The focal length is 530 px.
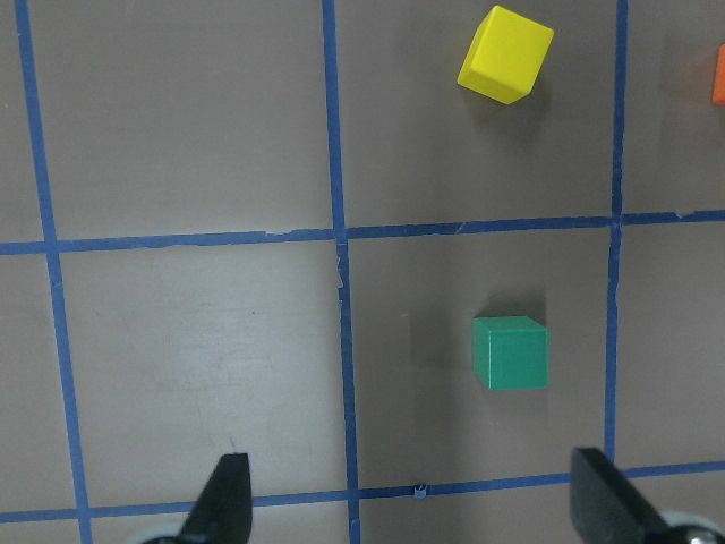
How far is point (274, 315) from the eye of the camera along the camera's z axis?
17.73 inches

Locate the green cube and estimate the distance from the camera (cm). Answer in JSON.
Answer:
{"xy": [509, 353], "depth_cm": 41.6}

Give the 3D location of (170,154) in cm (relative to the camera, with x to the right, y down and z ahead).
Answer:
(-15.8, -9.7, 42.7)

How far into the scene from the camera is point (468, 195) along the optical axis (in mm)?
446

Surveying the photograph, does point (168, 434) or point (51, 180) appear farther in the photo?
point (168, 434)

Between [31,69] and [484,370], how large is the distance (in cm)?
43.3

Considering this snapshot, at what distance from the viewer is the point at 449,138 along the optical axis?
17.27 inches

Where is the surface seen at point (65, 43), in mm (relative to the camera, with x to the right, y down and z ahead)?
(-235, -181, 410)

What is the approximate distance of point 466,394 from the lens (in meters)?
0.471

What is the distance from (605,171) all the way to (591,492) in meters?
0.381

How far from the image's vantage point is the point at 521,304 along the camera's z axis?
46.2cm

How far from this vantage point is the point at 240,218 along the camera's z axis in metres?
0.437

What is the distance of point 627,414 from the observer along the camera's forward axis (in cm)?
48.3

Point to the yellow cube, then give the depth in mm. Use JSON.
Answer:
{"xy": [504, 52], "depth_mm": 385}

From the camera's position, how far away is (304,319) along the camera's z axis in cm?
45.2

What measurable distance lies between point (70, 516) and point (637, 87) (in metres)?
0.616

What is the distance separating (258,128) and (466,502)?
0.380m

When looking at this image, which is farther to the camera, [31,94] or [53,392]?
[53,392]
